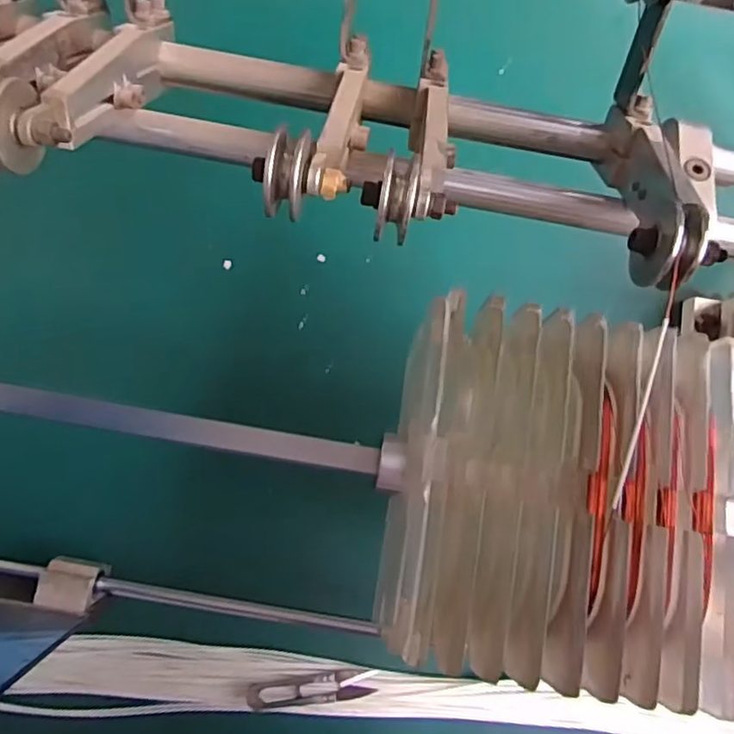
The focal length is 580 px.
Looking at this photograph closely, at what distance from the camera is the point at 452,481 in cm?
30.6

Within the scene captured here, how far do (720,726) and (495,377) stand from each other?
41.3 cm

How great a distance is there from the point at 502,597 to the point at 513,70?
1.590 ft

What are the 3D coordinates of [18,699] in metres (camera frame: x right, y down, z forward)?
(-0.272, 0.259, 0.453)

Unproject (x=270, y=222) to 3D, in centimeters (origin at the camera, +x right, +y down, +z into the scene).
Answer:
(-8.6, -12.9, 52.0)

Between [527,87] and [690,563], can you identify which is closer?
[690,563]

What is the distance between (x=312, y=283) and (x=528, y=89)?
280 mm

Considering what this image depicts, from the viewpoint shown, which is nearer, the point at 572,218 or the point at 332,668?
the point at 572,218

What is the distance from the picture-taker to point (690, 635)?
0.925ft

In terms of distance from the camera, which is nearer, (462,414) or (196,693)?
(462,414)

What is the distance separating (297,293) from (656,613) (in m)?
0.364

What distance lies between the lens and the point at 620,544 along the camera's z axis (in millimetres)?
294

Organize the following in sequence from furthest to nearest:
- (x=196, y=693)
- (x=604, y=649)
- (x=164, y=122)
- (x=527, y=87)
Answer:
(x=527, y=87), (x=196, y=693), (x=164, y=122), (x=604, y=649)

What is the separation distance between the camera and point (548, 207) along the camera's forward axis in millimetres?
322

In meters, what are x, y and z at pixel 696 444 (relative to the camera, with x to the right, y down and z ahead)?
(0.175, 0.041, 0.309)

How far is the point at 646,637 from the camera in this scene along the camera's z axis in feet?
0.938

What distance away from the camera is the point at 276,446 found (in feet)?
1.111

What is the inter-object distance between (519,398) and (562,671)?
0.134 m

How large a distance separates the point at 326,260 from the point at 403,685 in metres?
0.367

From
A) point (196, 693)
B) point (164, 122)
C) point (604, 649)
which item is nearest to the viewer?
point (604, 649)

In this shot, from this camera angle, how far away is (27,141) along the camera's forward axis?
0.792 feet

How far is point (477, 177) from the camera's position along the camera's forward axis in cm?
31.9

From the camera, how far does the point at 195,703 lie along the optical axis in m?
0.481
